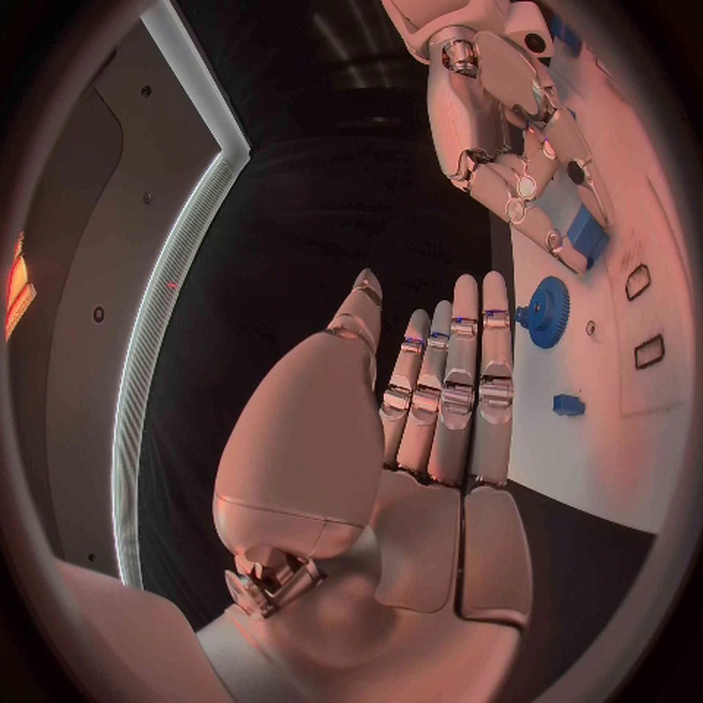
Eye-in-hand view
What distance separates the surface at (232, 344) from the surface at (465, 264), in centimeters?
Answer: The distance is about 87.7 cm.
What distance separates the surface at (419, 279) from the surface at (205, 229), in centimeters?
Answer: The distance is about 110.4 cm.
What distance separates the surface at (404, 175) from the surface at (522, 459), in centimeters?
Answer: The distance is about 86.6 cm.
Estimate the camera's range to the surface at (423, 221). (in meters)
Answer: About 0.643 m.
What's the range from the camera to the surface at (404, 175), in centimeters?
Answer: The depth is 69.1 cm.
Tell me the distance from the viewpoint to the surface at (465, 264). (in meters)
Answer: The camera is 0.592 m from the surface at (465, 264).
